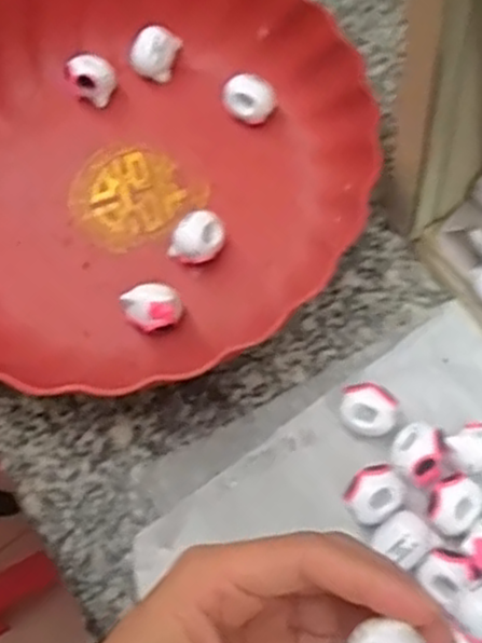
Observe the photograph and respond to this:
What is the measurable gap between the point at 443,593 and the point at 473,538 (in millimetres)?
25

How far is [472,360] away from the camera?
35.3 cm

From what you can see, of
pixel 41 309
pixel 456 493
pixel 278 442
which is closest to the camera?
pixel 456 493

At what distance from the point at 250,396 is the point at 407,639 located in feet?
0.553

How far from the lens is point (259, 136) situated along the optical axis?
0.428 metres

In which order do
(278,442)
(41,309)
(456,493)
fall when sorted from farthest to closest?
(41,309), (278,442), (456,493)

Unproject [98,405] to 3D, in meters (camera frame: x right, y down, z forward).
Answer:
(-0.066, 0.039, 0.376)

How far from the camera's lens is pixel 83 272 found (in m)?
0.403

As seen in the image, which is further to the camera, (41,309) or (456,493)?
(41,309)

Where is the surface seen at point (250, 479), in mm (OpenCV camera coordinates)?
(5, 70, 348)

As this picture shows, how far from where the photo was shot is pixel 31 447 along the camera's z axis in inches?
14.59

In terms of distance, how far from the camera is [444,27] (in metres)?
0.247

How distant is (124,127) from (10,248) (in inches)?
3.76

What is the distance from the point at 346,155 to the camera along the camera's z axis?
15.06 inches

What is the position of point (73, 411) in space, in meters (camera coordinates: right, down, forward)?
(-0.077, 0.042, 0.375)

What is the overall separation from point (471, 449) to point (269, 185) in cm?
17.5

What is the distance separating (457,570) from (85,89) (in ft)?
1.010

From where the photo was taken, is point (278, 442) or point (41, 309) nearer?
point (278, 442)

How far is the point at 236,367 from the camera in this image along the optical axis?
372 millimetres

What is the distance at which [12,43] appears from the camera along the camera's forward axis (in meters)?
0.441

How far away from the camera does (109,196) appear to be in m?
0.420

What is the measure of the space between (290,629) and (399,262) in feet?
0.633
